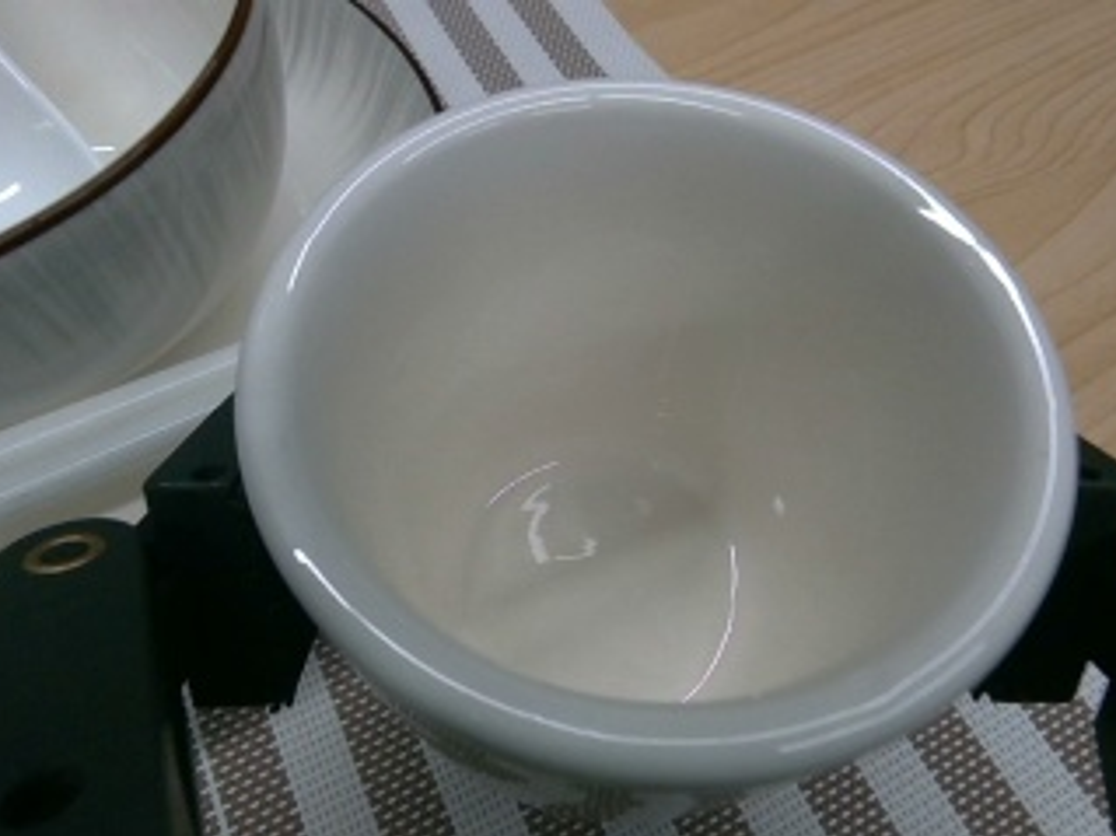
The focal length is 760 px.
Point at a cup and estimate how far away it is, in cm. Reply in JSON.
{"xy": [655, 431], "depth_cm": 12.7}
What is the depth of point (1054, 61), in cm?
22.8
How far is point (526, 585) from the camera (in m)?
0.124
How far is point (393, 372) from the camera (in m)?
0.096
